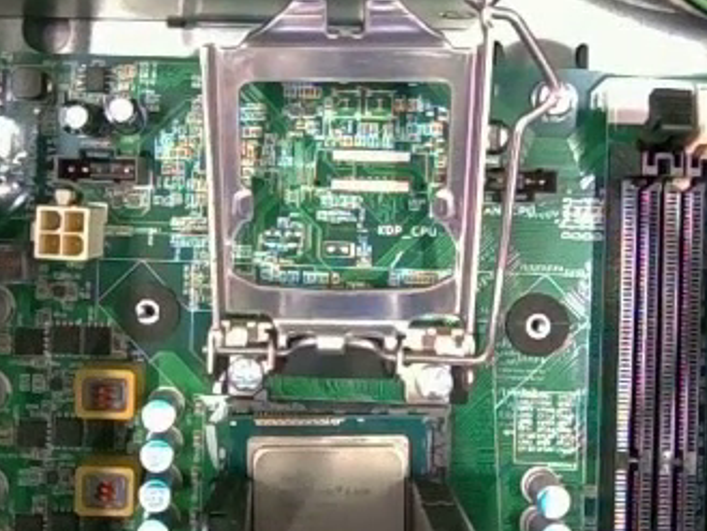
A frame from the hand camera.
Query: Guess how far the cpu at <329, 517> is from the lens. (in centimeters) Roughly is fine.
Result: Around 16cm.
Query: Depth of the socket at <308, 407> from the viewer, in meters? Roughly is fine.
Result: Looks like 0.16m.
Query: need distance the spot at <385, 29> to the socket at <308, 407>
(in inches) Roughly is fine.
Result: roughly 3in
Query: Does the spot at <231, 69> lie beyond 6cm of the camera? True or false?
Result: true
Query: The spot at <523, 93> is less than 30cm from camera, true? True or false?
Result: true
